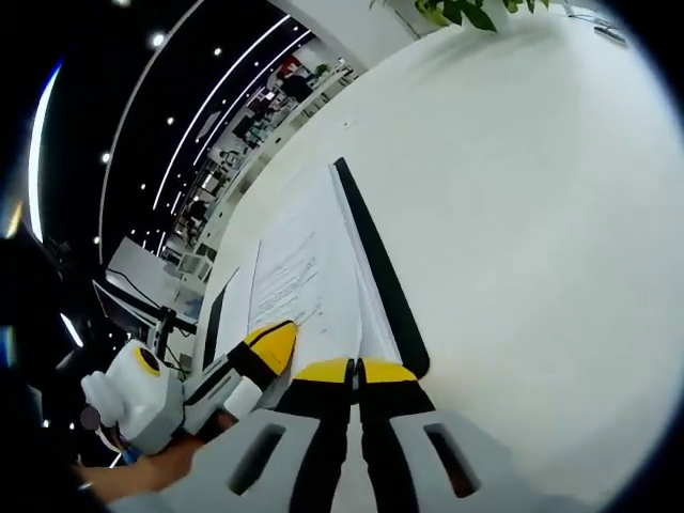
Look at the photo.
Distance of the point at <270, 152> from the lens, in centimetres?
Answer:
I'd estimate 206.5 cm.
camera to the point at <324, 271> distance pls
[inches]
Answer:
7.9 in or so.
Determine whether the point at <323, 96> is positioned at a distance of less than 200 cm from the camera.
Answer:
no
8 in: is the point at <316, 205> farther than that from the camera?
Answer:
yes
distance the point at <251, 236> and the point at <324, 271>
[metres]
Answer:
Straight line: 0.365 m.
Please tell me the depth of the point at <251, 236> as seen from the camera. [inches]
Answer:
The camera is 19.3 in from the point at <251, 236>.
